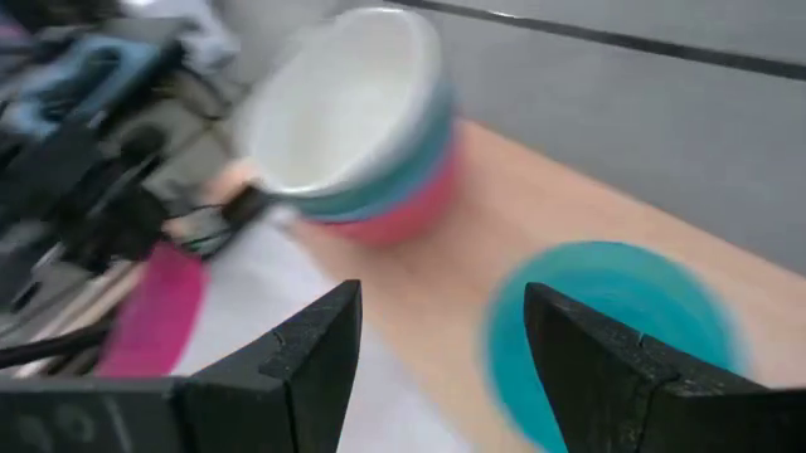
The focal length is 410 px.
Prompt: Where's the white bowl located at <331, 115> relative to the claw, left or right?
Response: With the gripper as reference, the white bowl located at <331, 115> sits to the left.

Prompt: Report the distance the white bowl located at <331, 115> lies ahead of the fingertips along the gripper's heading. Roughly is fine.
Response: The white bowl located at <331, 115> lies ahead of the gripper tips, along the gripper axis, by 24 centimetres.

